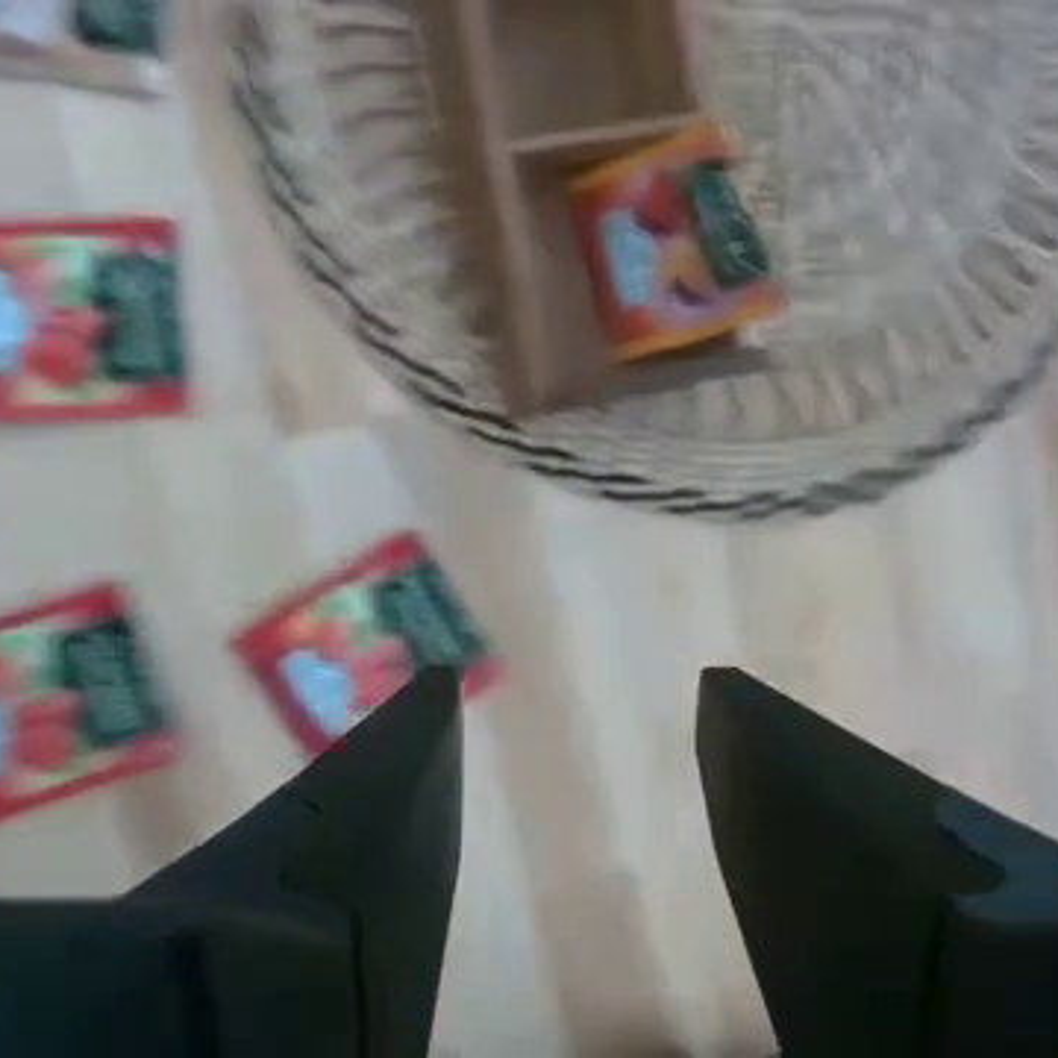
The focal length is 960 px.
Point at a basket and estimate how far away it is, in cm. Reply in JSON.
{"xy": [930, 324], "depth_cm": 38.4}
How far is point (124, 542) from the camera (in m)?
0.324
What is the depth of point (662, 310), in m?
0.293
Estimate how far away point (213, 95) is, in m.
0.321
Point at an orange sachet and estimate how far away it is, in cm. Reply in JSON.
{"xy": [671, 242], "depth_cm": 29.5}
